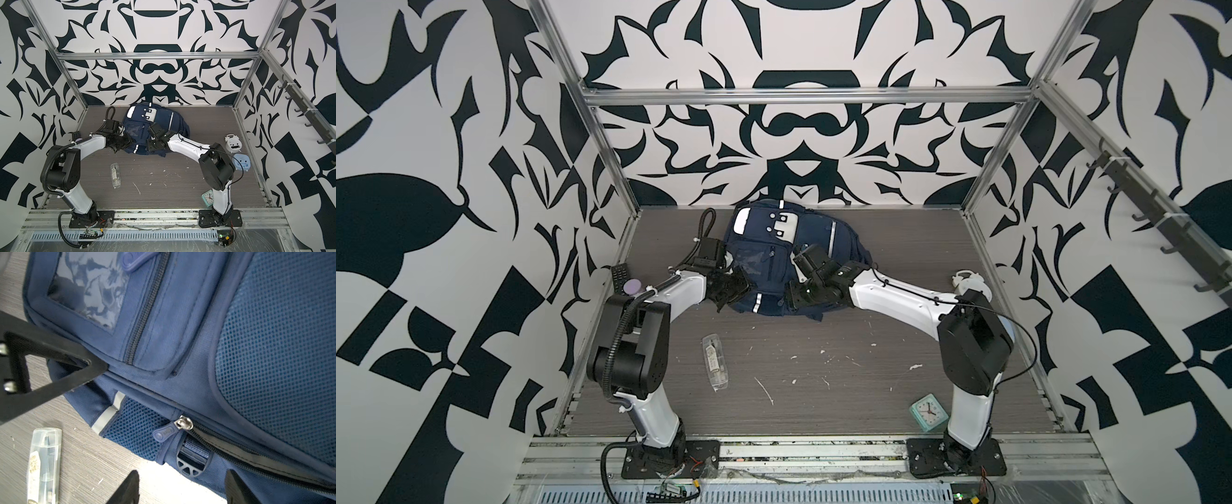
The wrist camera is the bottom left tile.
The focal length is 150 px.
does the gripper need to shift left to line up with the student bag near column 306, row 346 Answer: Nope.
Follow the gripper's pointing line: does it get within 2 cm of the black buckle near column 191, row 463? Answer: Nope.
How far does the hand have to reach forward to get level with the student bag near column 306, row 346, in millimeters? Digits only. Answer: 32
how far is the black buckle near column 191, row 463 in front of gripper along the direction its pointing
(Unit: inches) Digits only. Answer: 1.3
